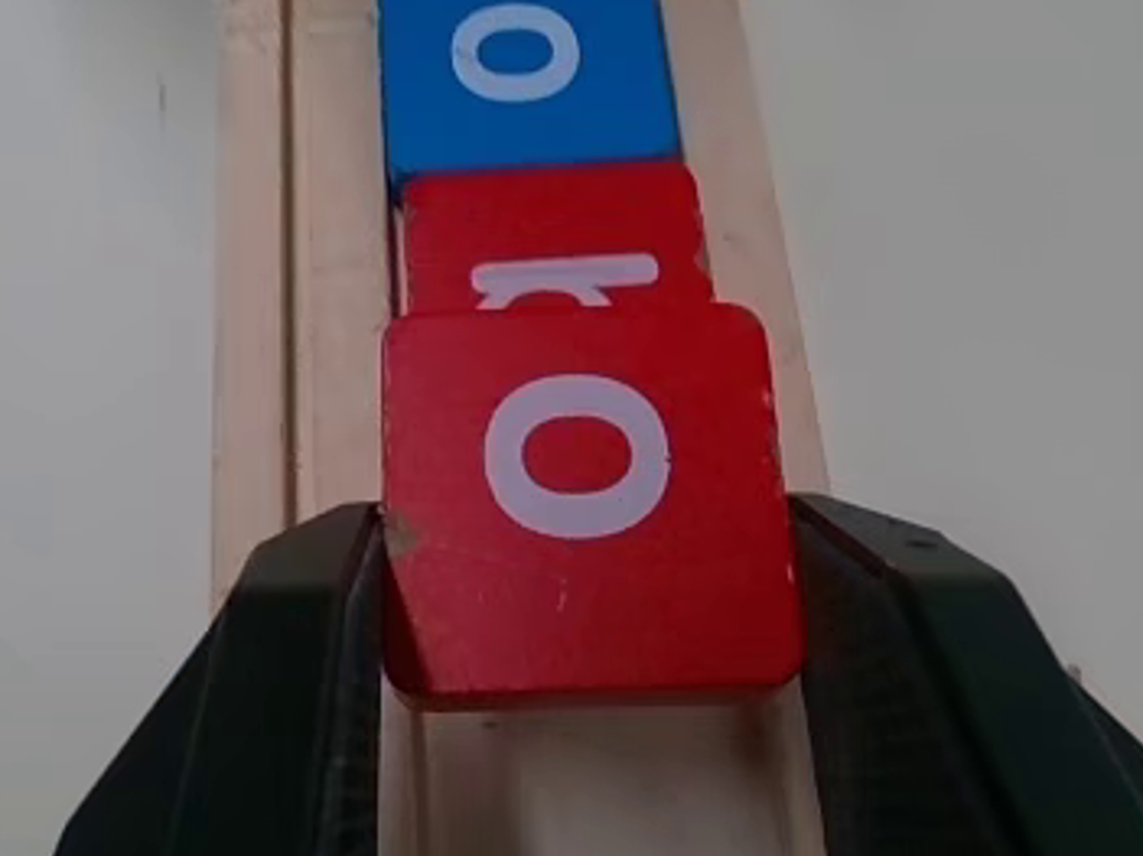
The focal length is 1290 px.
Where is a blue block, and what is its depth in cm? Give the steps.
Position in the image: (522, 47)
Edges: (383, 70), (662, 39)
Span in the image = sqrt((662 - 383)^2 + (70 - 39)^2) = 281 px
True span: about 2.8 cm
Depth = focal length * true span / span in the image = 1290 * 2.8 / 281 = 12.9 cm
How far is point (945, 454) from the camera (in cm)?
12.4
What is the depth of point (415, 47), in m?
0.127
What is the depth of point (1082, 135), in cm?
13.7
